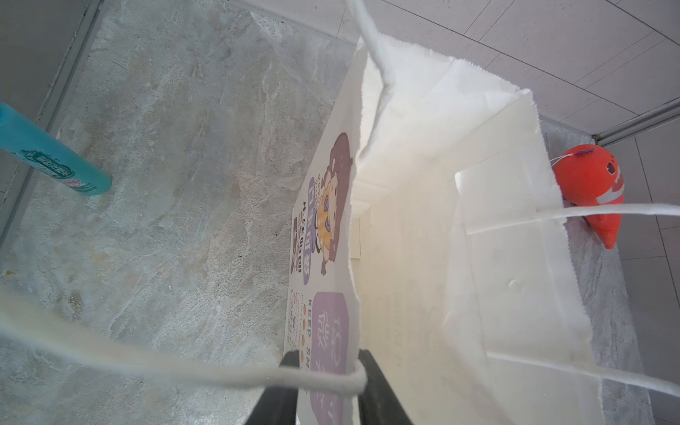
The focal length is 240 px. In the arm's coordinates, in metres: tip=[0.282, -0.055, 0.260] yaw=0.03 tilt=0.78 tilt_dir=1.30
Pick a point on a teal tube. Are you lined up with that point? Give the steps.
Teal tube: at (48, 154)
Going straight down, the gripper lands at: (328, 362)
Offset right in the image ≈ -0.222 m
Offset up in the image ≈ 0.143 m
Image right, in the arm's axes = (cos(yaw), sin(yaw)) = (cos(0.03), sin(0.03)) = (1.000, 0.030)
Image up, in the arm's axes = (-sin(yaw), cos(yaw)) = (-0.030, 1.000)
Move = offset right × image right + offset up × image up = -0.222 × (1.000, 0.030) + 0.143 × (-0.030, 1.000) = (-0.226, 0.136) m
New position = tip + move = (0.282, -0.055) + (-0.226, 0.136) = (0.056, 0.081) m
Length of the move = √((-0.226)² + 0.136²) = 0.264 m
Lined up (within 0.02 m)? 0.264 ≥ 0.02, so no
